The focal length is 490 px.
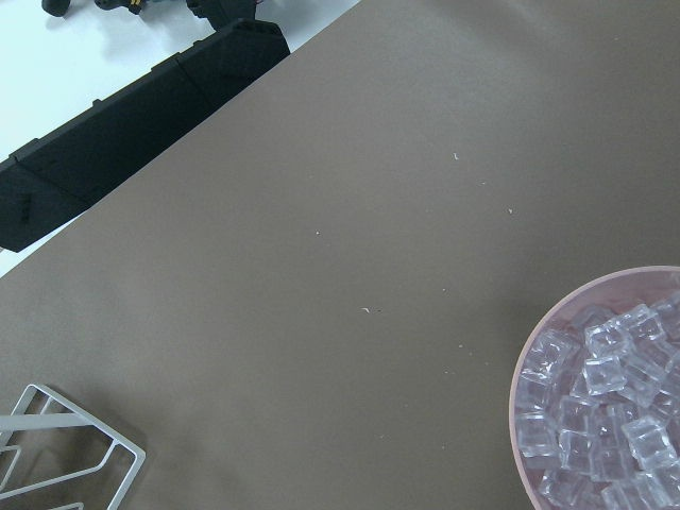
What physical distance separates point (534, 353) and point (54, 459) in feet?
1.38

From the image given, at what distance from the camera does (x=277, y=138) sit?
19.57 inches

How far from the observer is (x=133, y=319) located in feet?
1.54

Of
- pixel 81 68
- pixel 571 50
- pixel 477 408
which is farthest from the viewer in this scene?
pixel 81 68

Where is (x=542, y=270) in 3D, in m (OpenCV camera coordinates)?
(0.173, 0.011, 0.423)

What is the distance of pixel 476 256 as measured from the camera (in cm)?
43.5

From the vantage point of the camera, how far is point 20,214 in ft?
1.76

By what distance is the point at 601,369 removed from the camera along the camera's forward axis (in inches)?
13.43

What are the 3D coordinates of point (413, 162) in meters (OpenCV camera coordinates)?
(0.069, -0.091, 0.468)

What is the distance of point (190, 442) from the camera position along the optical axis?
431 millimetres

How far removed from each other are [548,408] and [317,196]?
269mm

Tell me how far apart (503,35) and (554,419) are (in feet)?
1.20

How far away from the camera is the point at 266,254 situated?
46.7 cm

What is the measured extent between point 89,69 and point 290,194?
0.42m

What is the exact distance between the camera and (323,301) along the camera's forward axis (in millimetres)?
446

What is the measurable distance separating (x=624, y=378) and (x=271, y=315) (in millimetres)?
283

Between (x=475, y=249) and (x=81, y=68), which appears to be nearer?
(x=475, y=249)

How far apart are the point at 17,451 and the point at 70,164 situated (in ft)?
0.93

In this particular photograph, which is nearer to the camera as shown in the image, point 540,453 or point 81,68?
point 540,453

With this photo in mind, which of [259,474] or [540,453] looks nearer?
[540,453]

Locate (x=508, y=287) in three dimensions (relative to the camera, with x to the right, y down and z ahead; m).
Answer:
(0.144, 0.025, 0.424)

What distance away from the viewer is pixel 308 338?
43.9 cm

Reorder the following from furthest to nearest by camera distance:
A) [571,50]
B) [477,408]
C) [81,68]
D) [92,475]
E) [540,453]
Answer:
[81,68], [571,50], [92,475], [477,408], [540,453]
